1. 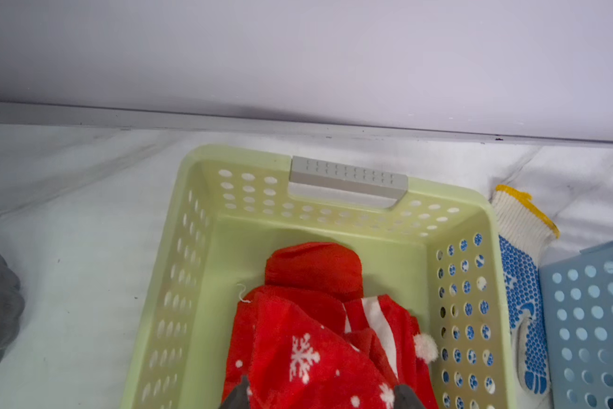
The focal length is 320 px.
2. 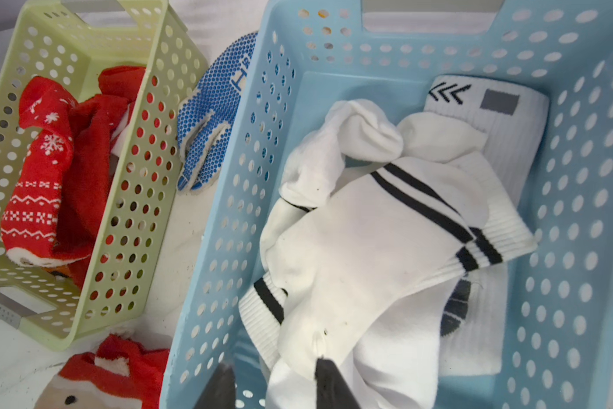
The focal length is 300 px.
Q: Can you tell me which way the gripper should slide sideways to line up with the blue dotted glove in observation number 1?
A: right
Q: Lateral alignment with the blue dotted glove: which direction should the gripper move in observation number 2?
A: left
